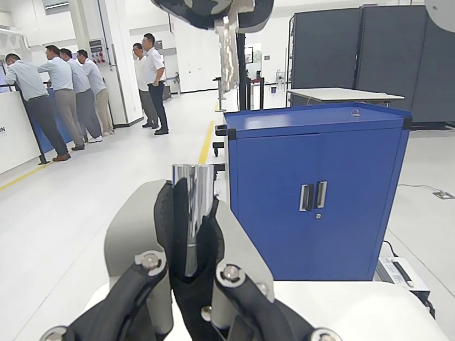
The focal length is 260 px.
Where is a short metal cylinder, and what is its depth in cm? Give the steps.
Position in the image: (200, 176)
Edge pixels: (193, 164), (193, 275)
Apparent span = 275 - 164 = 111 px
Physical span ≈ 4.7 cm
Distance from the camera = focal length · physical span / apparent span = 260 · 4.7 / 111 = 11.0 cm
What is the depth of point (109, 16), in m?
4.584
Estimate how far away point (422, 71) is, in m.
3.367
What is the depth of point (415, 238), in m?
1.550
